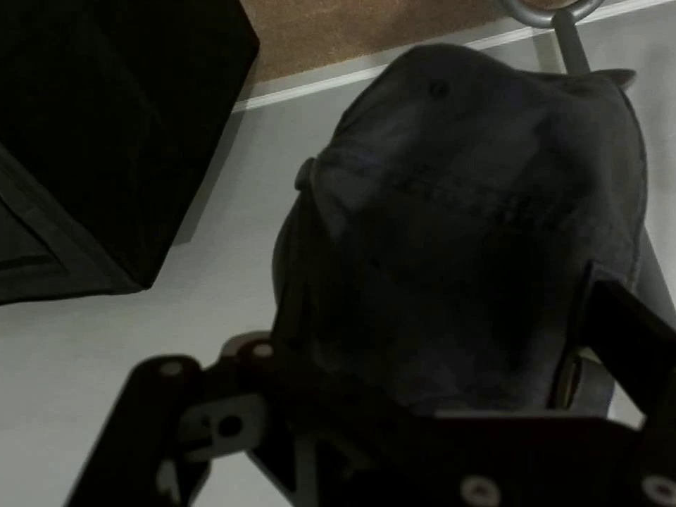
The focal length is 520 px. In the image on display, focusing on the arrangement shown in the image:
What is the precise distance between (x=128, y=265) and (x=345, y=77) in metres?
0.703

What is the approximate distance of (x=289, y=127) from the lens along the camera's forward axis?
1158mm

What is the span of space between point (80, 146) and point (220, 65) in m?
0.433

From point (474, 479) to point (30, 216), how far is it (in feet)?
2.497

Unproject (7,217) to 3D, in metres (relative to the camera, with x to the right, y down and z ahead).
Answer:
(-0.447, -0.049, 0.717)

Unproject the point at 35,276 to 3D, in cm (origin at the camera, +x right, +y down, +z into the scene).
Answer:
(-45.3, 3.4, 79.3)

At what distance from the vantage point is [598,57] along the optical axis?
922 mm

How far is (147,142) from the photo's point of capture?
0.807 metres

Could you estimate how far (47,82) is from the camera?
651 millimetres

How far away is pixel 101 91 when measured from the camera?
73.0 centimetres

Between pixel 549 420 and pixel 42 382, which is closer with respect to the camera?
pixel 549 420

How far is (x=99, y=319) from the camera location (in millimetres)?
942

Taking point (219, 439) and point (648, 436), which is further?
point (219, 439)

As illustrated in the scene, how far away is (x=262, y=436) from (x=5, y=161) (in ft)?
2.064

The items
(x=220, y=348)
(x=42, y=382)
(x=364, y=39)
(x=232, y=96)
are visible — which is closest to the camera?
(x=220, y=348)

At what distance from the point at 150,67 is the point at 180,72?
82 mm

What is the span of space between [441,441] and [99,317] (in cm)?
97.6

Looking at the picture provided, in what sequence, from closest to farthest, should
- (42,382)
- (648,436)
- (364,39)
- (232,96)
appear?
(648,436) < (42,382) < (232,96) < (364,39)

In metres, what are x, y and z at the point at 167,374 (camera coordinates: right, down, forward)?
(-0.035, 0.025, 0.109)

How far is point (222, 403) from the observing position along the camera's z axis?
0.113 metres

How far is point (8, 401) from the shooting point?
881 mm

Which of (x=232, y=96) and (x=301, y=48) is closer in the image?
(x=232, y=96)

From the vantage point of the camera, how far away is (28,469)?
77.5 centimetres
